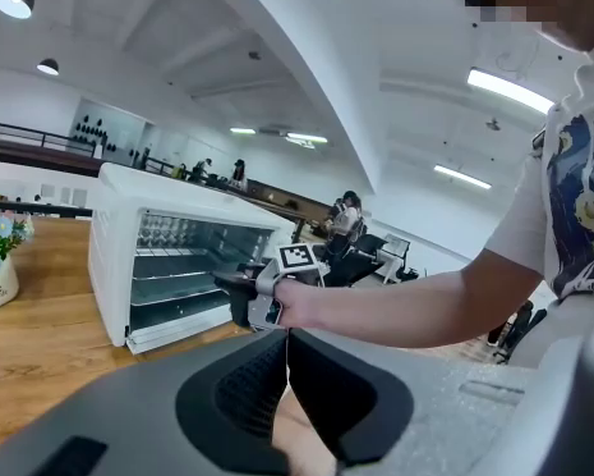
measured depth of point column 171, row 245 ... 498 millimeters
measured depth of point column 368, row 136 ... 3021 millimeters
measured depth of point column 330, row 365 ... 73 millimeters
